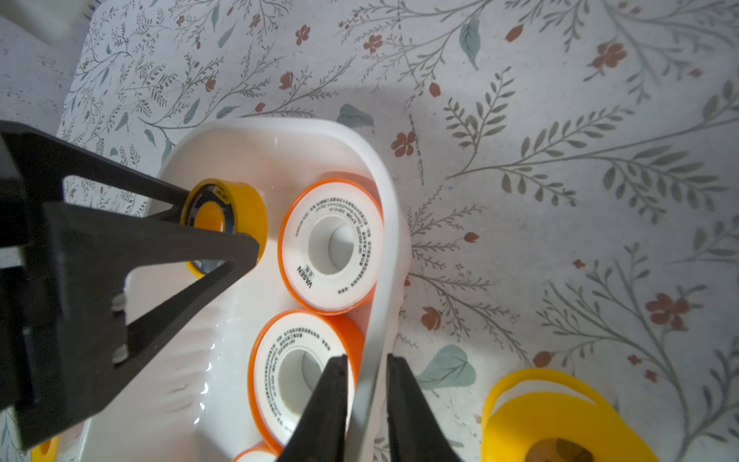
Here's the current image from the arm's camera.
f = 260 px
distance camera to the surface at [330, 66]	207mm
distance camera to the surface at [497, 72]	152mm
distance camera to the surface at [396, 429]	69mm
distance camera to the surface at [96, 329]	78mm
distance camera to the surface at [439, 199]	153mm
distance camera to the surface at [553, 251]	126mm
